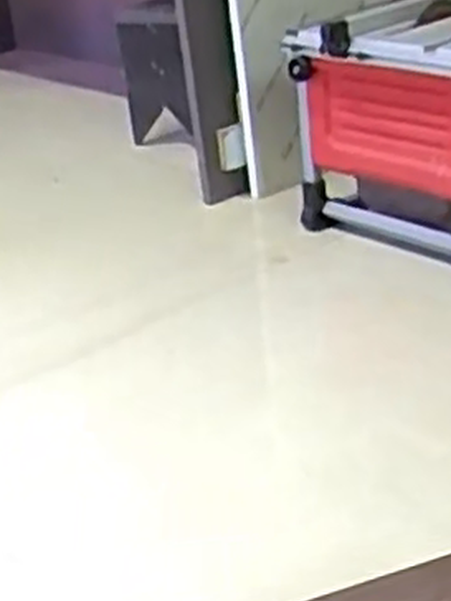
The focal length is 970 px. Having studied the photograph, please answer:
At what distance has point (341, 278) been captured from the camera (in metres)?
1.333

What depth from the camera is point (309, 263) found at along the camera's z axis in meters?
1.393

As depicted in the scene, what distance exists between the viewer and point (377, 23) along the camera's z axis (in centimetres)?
137.4

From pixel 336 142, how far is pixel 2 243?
551 millimetres

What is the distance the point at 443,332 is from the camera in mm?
1204

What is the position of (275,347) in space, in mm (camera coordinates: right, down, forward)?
(64, 61, 1238)

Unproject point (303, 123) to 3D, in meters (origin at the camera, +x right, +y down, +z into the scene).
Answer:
(0.117, -0.265, 1.474)

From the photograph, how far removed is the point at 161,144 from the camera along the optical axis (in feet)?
6.709

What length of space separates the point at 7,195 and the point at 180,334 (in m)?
0.765

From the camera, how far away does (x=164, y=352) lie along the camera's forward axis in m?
1.216

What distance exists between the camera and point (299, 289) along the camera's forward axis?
131.1 cm

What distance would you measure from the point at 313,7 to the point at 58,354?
0.804m

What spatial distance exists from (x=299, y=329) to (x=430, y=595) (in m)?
0.775

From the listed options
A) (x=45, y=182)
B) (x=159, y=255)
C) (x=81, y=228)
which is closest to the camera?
(x=159, y=255)

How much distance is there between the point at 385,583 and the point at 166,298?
821mm

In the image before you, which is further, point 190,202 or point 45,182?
point 45,182

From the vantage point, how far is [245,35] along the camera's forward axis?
5.233ft

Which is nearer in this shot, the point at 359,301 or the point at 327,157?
the point at 359,301

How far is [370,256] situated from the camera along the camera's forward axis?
1.390m

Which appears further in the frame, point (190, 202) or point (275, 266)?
point (190, 202)

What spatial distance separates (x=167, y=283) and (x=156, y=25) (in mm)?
790

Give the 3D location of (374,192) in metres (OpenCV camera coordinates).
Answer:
(0.222, -0.161, 1.456)

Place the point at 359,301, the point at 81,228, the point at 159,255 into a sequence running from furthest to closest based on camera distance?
the point at 81,228 > the point at 159,255 > the point at 359,301
